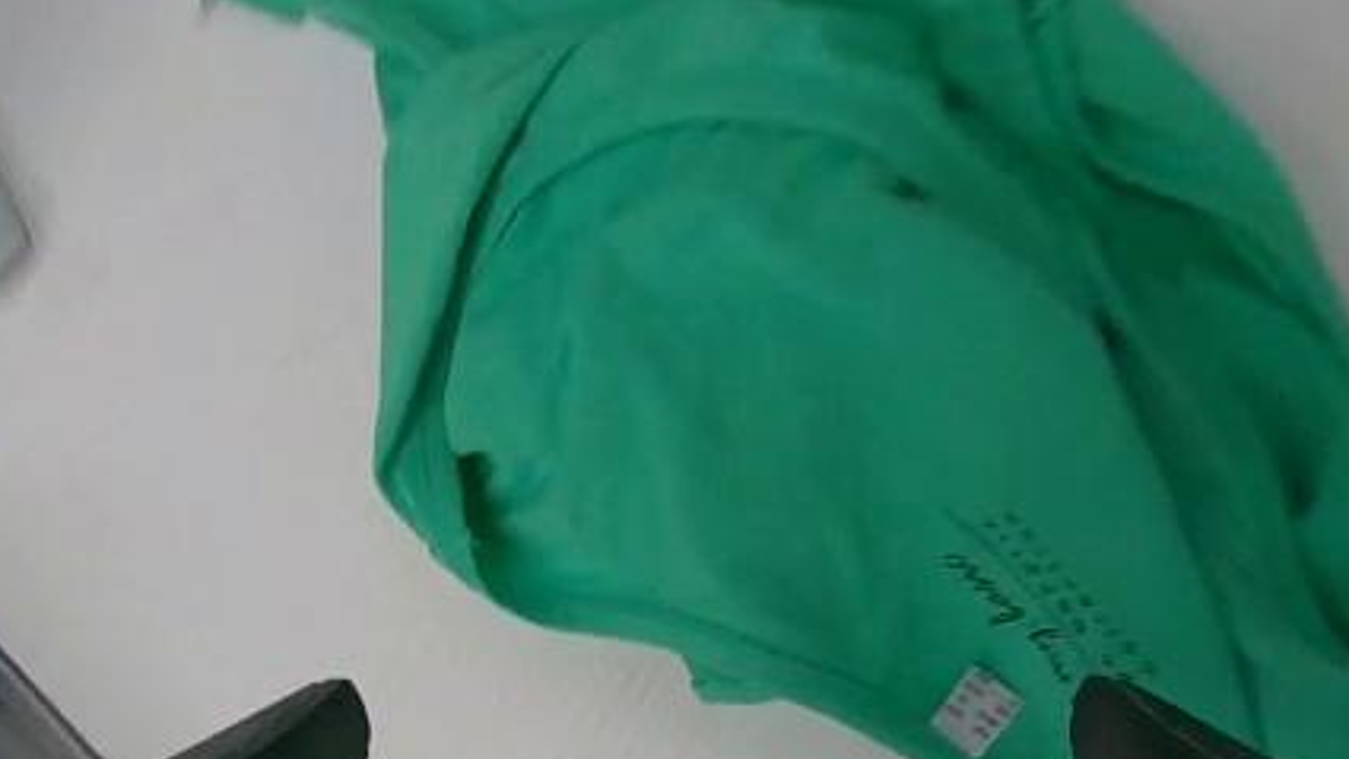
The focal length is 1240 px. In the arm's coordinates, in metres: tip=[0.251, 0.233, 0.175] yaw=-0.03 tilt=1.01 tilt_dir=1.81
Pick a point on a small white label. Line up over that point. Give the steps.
Small white label: pixel (979, 712)
Going straight down, the gripper lands at: (968, 687)
Error right in the picture ~ 0.002 m
Error up in the picture ~ -0.006 m
Picture right, in the arm's axes = (cos(yaw), sin(yaw)) = (cos(-0.03), sin(-0.03)) = (1.000, -0.030)
Picture up, in the arm's axes = (-sin(yaw), cos(yaw)) = (0.030, 1.000)
Move = error right * picture right + error up * picture up = 0.002 * (1.000, -0.030) + (-0.006) * (0.030, 1.000) = (0.002, -0.006) m
Goal = tip + move = (0.251, 0.233) + (0.002, -0.006) = (0.253, 0.227) m
Length of the move = sqrt(0.002**2 + (-0.006)**2) = 0.006 m
Lined up before moving (within 0.02 m)? 0.006 < 0.02, so yes
